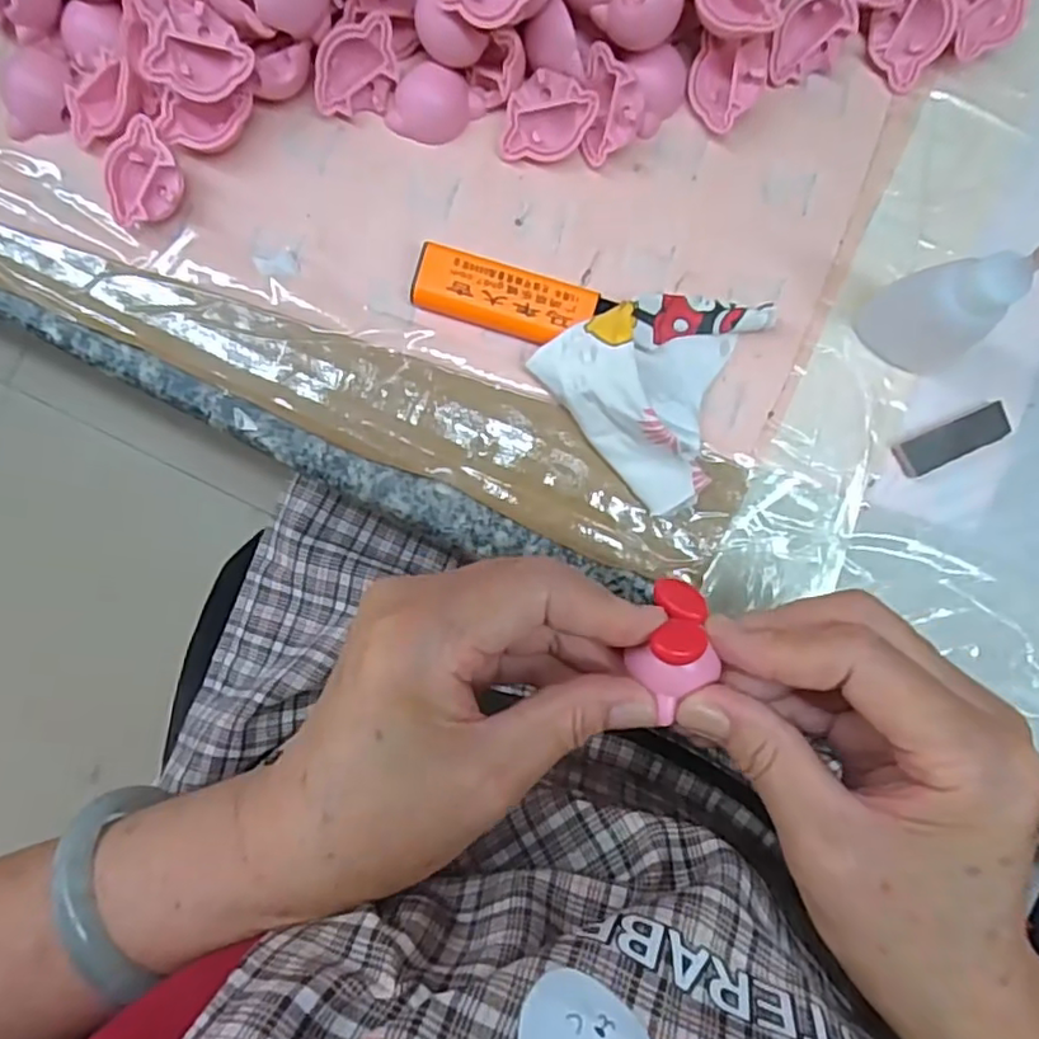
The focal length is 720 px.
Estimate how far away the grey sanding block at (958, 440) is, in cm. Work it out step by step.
Endpoints: (898, 464), (1005, 414)
Real size ≈ 4.6 cm
Size in the image = sqrt((1005 - 898)^2 + (464 - 414)^2) = 118 px
Distance = focal length * real size / size in the image = 720 * 4.6 / 118 = 28.1 cm
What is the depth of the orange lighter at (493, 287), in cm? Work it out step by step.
Endpoints: (417, 261), (593, 315)
Real size ≈ 7.0 cm
Size in the image = sqrt((593 - 417)^2 + (315 - 261)^2) = 184 px
Distance = focal length * real size / size in the image = 720 * 7.0 / 184 = 27.4 cm
